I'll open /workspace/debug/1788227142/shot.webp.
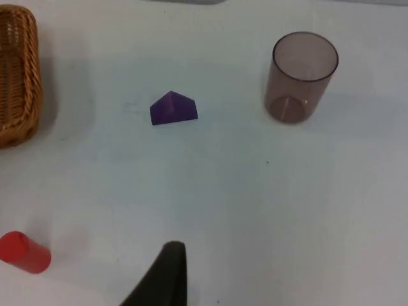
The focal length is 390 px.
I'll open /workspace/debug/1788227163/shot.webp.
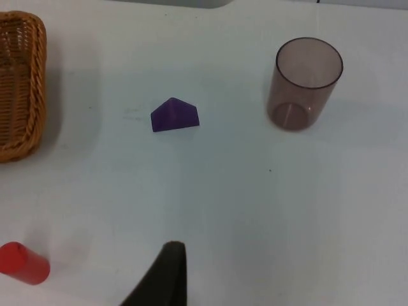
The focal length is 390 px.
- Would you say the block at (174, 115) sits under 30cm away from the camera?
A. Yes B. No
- B. No
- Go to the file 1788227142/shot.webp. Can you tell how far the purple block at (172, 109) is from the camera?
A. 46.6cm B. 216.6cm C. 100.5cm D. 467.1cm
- A. 46.6cm
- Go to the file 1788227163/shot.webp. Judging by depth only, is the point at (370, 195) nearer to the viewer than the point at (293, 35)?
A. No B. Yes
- B. Yes
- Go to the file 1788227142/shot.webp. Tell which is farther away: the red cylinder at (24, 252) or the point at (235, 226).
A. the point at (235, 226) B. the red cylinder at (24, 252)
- A. the point at (235, 226)
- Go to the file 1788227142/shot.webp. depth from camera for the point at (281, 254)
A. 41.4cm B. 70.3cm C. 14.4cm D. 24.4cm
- A. 41.4cm
